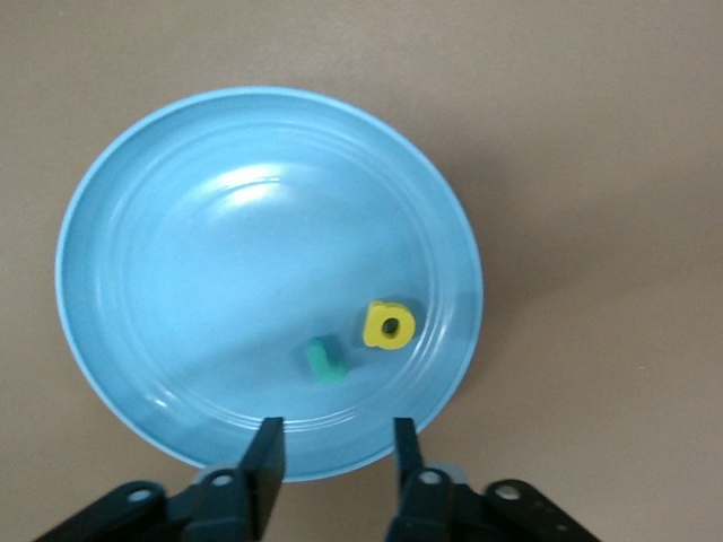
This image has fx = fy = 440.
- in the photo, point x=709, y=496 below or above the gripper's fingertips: below
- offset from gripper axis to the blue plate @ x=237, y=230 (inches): 2.0 to the left, 3.1 up
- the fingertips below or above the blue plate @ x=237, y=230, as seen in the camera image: below
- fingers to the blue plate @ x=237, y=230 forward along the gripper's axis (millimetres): 56
